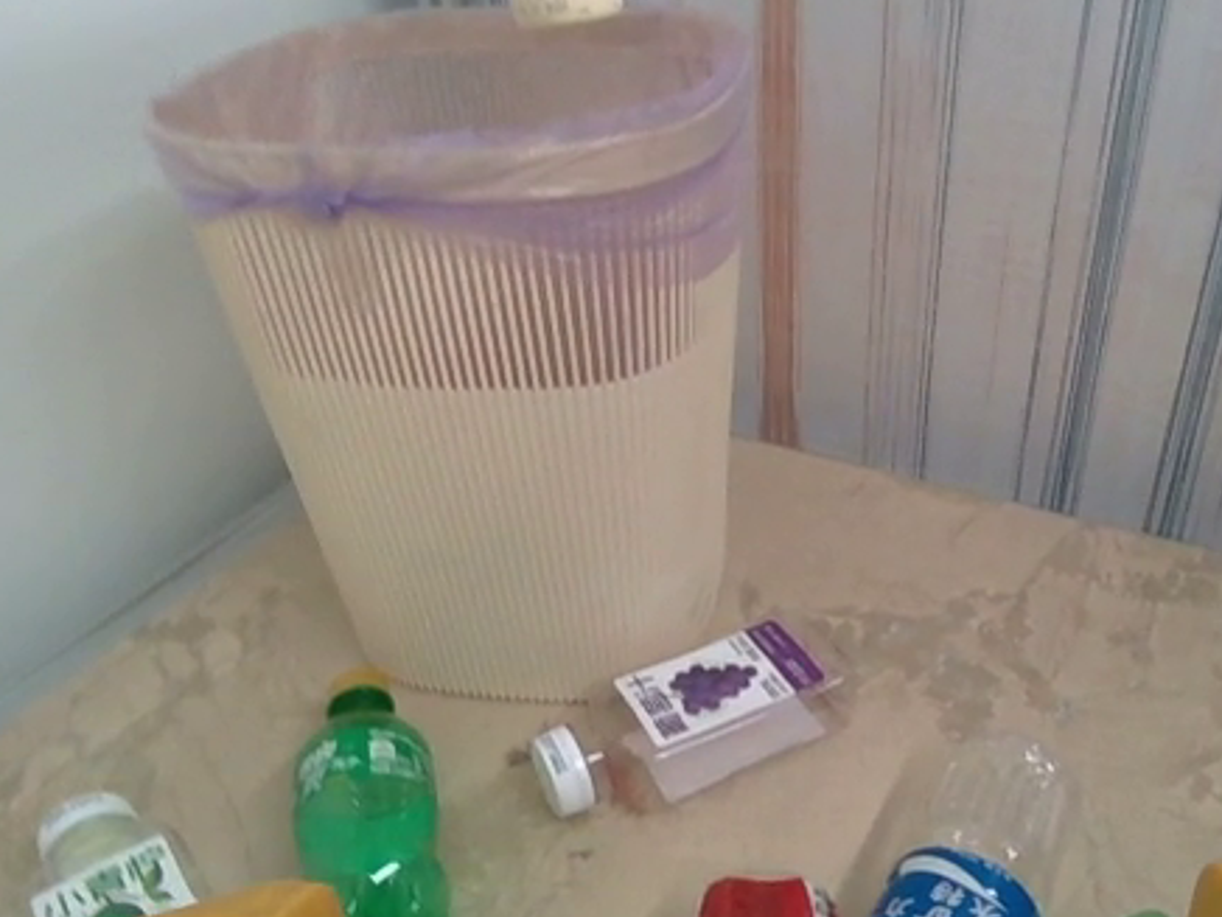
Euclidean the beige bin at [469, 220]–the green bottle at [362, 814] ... 25 cm
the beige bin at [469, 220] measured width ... 21 cm
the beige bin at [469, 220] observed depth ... 41 cm
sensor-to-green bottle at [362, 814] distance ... 46 cm
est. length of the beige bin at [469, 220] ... 38 cm
